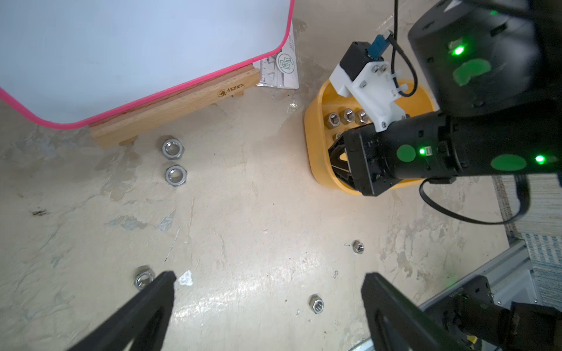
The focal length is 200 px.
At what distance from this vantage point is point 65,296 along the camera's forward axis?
0.206 meters

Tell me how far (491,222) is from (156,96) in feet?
2.242

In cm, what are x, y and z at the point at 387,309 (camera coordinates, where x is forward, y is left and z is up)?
(7.9, -4.6, -5.2)

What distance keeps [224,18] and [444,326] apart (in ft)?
1.887

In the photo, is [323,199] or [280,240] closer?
[280,240]

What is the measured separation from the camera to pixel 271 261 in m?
0.282

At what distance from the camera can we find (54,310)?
20.2 centimetres

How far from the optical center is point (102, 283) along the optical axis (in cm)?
21.7

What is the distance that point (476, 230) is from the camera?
0.448 m

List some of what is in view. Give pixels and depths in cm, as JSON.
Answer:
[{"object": "beige desktop", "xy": [258, 197], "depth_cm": 28.6}]

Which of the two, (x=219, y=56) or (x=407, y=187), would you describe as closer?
(x=219, y=56)

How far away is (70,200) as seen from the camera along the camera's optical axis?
8.53 inches

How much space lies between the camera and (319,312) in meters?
0.297

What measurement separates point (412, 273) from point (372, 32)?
0.458 m

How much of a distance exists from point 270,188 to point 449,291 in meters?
0.422

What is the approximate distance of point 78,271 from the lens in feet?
0.695

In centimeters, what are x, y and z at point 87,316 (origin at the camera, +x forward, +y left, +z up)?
(21.0, 19.8, -14.6)

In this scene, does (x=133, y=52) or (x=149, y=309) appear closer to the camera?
(x=149, y=309)
